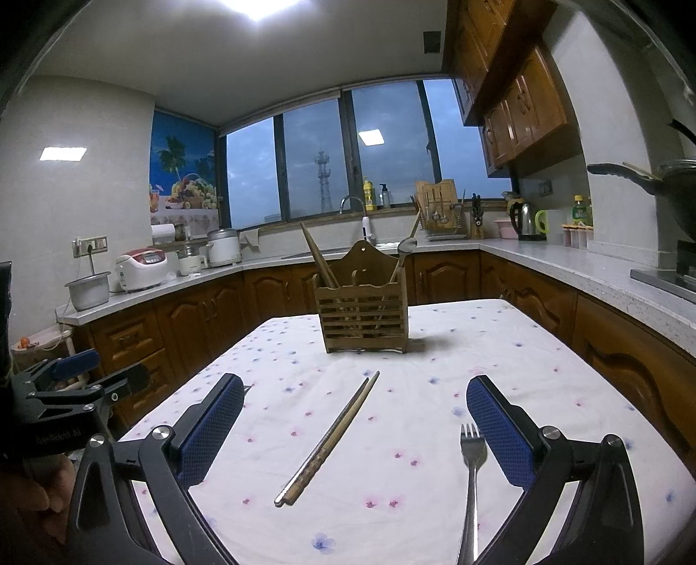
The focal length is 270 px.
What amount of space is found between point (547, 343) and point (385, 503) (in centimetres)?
36.2

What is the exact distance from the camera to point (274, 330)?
614 millimetres

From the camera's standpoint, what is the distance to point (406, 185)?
1932 mm

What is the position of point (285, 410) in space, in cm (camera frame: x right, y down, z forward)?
(-8.3, 13.7, 30.5)

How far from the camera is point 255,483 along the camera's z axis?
19.2 centimetres

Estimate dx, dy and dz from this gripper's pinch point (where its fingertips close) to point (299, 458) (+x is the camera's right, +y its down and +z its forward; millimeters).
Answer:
(-53, 118, 95)

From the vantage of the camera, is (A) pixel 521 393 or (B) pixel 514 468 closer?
(B) pixel 514 468

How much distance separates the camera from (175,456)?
55 millimetres

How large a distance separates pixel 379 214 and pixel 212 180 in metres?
1.627

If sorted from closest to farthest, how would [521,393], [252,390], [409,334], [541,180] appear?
[521,393] < [252,390] < [409,334] < [541,180]

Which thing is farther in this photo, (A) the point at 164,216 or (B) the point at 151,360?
(A) the point at 164,216

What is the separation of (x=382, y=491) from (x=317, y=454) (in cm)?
7.7

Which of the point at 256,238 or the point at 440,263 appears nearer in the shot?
the point at 440,263

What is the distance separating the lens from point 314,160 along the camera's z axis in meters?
2.043

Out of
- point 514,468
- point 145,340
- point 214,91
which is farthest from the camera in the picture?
point 214,91

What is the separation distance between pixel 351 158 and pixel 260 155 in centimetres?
86.9

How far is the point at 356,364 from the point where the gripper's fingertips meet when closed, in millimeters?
285

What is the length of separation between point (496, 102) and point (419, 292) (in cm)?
124.7

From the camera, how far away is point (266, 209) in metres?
2.222

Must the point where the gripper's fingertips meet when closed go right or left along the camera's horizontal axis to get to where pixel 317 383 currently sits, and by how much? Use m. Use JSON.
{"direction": "left", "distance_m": 0.051}

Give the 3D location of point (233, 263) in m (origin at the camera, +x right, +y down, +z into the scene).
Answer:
(-0.905, -0.274, 1.888)

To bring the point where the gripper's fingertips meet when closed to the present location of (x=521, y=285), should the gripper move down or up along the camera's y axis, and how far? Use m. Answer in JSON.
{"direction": "up", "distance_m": 0.082}

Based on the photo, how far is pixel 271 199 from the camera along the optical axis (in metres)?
2.191

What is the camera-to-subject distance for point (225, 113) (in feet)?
6.054

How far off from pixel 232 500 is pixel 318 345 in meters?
0.343

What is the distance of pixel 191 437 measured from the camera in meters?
0.062

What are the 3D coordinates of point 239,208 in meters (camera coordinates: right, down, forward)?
(-1.068, -0.857, 2.276)
